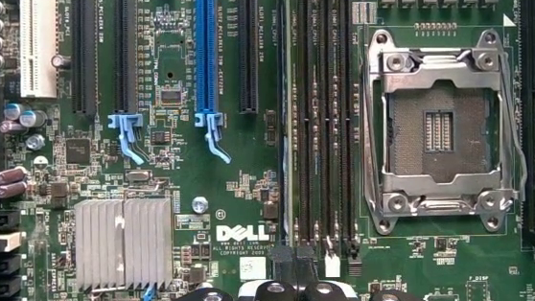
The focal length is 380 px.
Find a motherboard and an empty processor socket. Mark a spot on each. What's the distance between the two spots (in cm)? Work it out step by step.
Motherboard: pixel (247, 195), depth ≈ 19.3 cm
Empty processor socket: pixel (444, 129), depth ≈ 19.3 cm
Difference in the image plane ≈ 10.6 cm
Depth difference = 19.3 - 19.3 = 0.0 cm
Total distance = √(difference in the image plane² + depth difference²) = √(10.6² + 0.0²) = 10.6 cm
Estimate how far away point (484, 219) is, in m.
0.194
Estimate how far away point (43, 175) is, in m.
0.192
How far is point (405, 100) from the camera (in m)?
0.191
